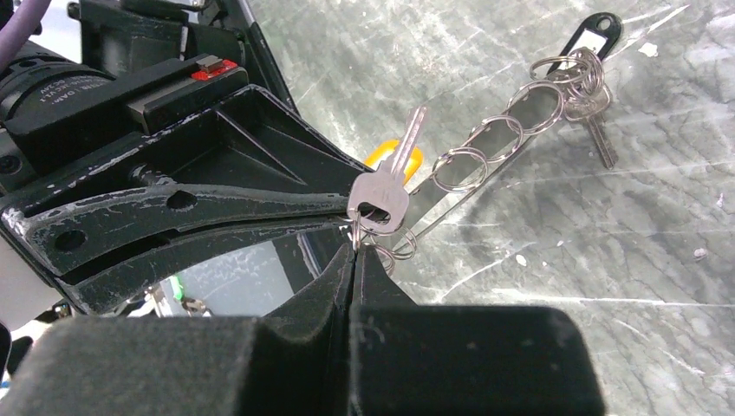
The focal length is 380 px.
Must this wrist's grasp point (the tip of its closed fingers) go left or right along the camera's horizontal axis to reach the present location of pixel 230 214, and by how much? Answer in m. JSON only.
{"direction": "left", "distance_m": 0.047}

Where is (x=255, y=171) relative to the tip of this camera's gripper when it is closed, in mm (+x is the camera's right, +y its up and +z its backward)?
(-43, 33, -4)

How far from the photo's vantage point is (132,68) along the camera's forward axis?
12.48 inches

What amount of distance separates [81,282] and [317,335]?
0.397 feet

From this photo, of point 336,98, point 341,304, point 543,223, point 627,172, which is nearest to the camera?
point 341,304

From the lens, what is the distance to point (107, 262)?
0.419 feet

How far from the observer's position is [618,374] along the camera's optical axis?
22.9 cm

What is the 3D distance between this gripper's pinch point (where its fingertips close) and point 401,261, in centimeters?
17.8

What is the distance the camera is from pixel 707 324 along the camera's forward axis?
199 millimetres

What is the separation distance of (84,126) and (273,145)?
0.07 meters

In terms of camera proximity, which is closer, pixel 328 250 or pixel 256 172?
pixel 256 172

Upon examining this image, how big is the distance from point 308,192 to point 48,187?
0.08 metres

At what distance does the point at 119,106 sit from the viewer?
5.22 inches

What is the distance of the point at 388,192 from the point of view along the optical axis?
0.15m

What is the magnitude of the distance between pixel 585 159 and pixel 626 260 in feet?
0.21

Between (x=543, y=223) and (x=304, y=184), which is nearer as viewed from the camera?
(x=304, y=184)

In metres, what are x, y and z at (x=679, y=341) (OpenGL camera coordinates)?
(0.171, -0.075, -0.208)

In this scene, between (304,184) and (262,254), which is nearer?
(304,184)

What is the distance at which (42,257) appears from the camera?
0.11m

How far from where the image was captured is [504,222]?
0.26 meters

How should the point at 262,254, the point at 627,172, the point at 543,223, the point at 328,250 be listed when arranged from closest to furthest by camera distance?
the point at 627,172
the point at 543,223
the point at 328,250
the point at 262,254

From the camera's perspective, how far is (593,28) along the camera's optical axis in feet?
0.70

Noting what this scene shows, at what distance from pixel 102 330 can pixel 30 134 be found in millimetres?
117

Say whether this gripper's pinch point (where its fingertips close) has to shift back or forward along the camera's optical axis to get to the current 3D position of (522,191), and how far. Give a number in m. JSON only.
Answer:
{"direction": "forward", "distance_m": 0.103}

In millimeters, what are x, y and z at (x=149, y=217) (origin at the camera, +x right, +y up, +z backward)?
(-75, -4, -124)

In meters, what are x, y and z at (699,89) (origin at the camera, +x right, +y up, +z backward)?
(0.165, 0.059, -0.189)

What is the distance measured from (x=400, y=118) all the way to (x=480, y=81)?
0.07m
